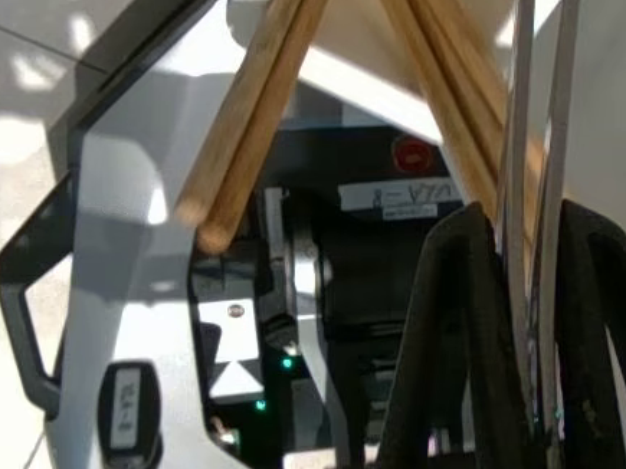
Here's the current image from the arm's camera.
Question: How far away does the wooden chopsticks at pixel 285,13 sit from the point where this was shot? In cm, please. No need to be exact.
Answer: 24

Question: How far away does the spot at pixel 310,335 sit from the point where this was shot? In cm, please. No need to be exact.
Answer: 78

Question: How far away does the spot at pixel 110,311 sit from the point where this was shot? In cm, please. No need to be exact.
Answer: 72

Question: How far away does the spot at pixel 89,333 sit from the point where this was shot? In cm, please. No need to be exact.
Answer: 73

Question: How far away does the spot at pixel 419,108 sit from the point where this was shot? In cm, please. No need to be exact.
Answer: 28

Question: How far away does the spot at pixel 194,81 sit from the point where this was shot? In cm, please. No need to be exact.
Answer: 64

